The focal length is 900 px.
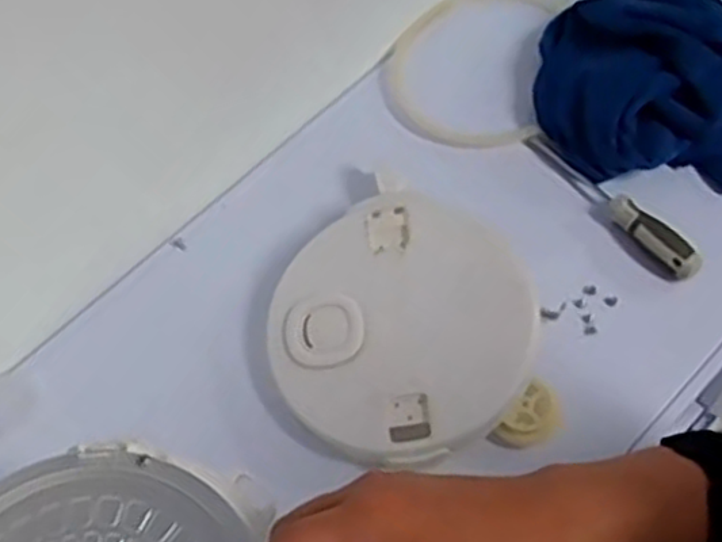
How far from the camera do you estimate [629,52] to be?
77.6cm

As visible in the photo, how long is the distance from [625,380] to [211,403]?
321mm

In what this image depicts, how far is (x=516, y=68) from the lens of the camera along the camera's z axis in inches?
32.21

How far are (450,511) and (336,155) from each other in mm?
476

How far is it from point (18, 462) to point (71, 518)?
0.780 ft

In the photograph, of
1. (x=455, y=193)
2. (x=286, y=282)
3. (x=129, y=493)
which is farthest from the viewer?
(x=455, y=193)

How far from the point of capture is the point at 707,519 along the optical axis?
1.317 ft

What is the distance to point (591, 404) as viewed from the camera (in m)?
0.68

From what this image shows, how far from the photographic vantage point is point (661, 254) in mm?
712

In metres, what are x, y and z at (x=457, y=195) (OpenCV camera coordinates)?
(0.085, -0.066, 0.795)

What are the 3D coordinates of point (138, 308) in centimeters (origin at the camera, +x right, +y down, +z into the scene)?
(-17.8, 3.0, 72.9)

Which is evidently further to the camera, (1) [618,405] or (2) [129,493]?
(1) [618,405]

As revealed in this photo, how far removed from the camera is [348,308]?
0.68 meters

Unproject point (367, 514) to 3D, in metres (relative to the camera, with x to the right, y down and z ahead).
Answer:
(0.003, 0.103, 0.376)

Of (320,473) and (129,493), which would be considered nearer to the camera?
(129,493)

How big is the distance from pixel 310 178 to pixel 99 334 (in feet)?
0.74

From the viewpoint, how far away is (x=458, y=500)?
39.0 cm

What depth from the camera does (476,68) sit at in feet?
2.70

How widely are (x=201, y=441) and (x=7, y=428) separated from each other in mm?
147

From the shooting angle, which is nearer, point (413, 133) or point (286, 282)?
point (286, 282)

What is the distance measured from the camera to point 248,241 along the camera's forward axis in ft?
2.50

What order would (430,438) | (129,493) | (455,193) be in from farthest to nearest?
(455,193) > (430,438) > (129,493)

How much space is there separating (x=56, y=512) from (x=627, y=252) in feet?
1.58
